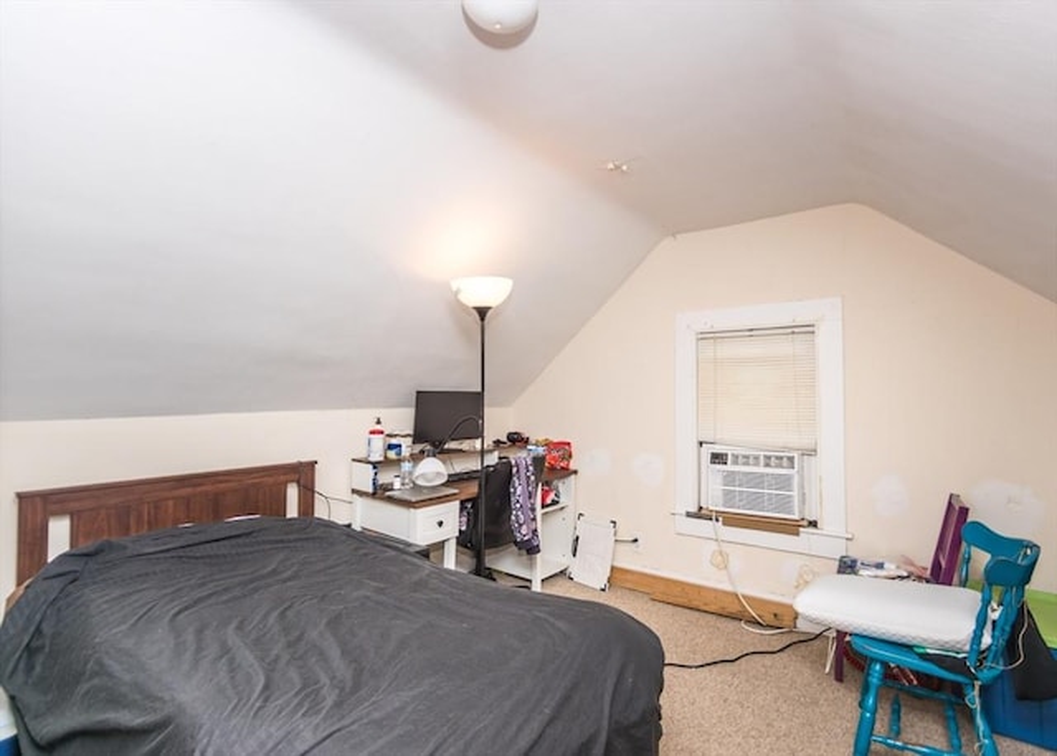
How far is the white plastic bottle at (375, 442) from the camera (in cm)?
307.2
